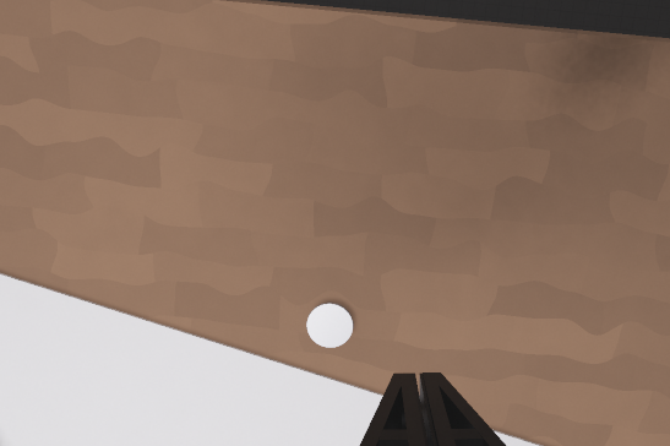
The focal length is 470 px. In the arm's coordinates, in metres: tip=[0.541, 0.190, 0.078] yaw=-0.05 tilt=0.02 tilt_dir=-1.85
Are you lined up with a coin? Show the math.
Coin: at (330, 325)
Going straight down, the gripper lands at: (399, 279)
Offset right in the image ≈ -0.032 m
Offset up in the image ≈ -0.021 m
Image right, in the arm's axes = (cos(yaw), sin(yaw)) = (cos(-0.05), sin(-0.05)) = (0.999, -0.050)
Image up, in the arm's axes = (-sin(yaw), cos(yaw)) = (0.050, 0.999)
Move = offset right × image right + offset up × image up = -0.032 × (0.999, -0.050) + (-0.021) × (0.050, 0.999) = (-0.033, -0.019) m
New position = tip + move = (0.541, 0.190) + (-0.033, -0.019) = (0.508, 0.171) m
Length of the move = √((-0.033)² + (-0.019)²) = 0.038 m
Lined up (within 0.02 m)? 0.038 ≥ 0.02, so no
